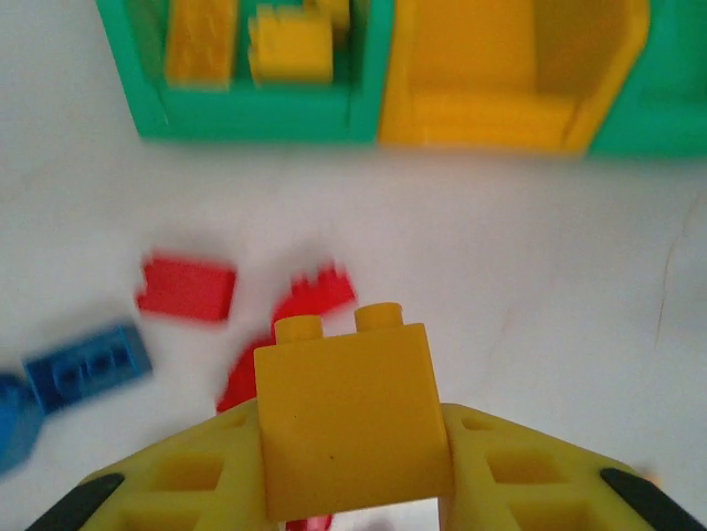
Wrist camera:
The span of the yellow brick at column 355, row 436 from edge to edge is 3 cm.
